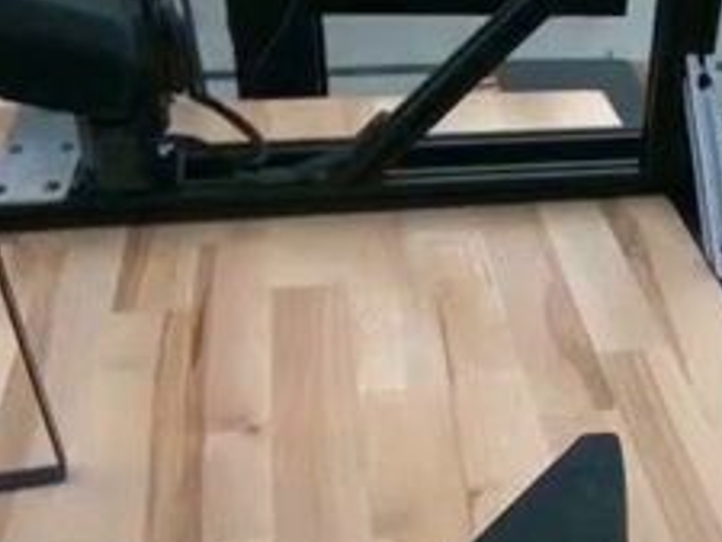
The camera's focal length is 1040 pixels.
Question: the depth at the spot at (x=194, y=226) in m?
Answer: Around 0.707 metres.

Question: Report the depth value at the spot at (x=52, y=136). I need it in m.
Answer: Around 0.753 metres.

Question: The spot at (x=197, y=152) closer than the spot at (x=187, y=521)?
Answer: No.

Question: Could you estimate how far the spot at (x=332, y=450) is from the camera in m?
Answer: Around 0.530 metres.

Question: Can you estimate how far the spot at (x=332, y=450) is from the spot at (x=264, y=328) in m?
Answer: Around 0.109 metres.

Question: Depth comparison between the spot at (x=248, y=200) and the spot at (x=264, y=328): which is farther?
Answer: The spot at (x=248, y=200).

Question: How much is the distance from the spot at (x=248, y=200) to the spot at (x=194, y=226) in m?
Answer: Around 0.037 metres.

